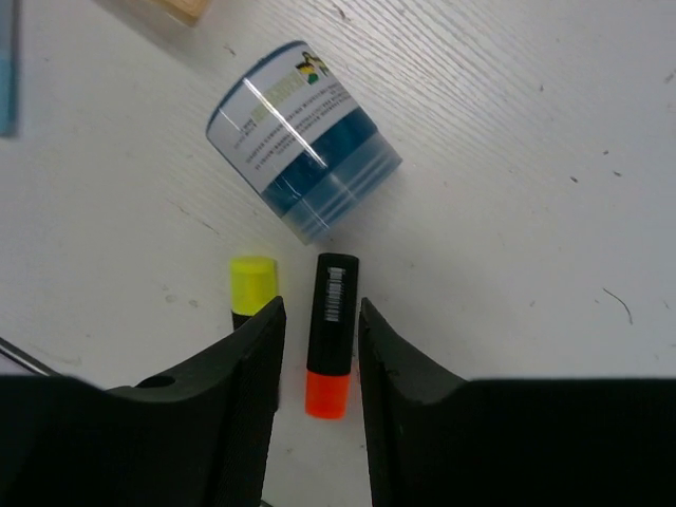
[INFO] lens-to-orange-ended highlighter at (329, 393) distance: 0.256 m.
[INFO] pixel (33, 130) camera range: 0.242 m.
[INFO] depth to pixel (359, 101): 0.222 m.
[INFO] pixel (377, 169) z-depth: 0.180 m.
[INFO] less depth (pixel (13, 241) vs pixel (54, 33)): Pixel (54, 33).
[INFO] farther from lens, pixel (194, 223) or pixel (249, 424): Pixel (194, 223).
